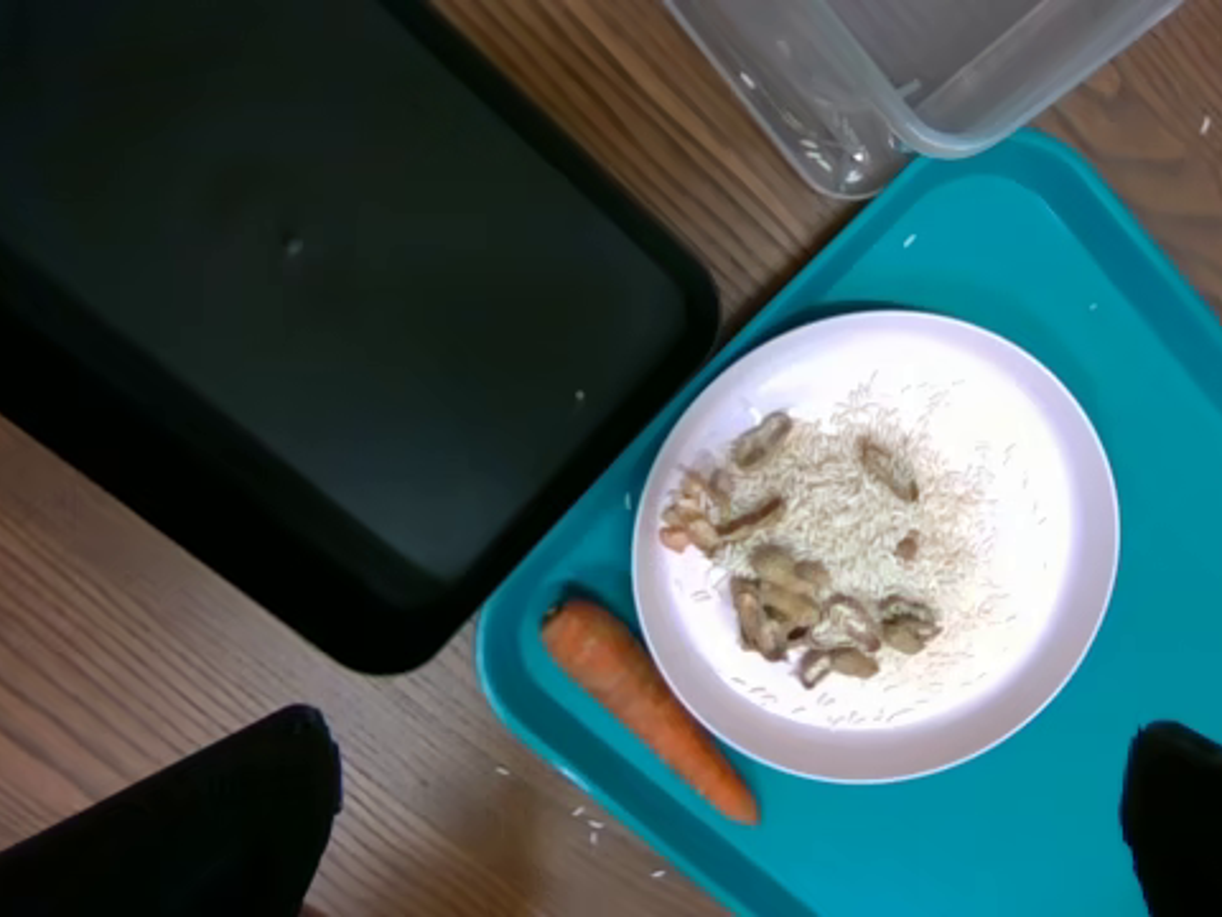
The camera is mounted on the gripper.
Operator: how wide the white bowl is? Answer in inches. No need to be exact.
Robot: 7 in
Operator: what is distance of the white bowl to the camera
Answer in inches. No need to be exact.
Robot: 13 in
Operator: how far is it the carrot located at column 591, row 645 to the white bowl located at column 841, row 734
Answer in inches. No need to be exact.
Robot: 4 in
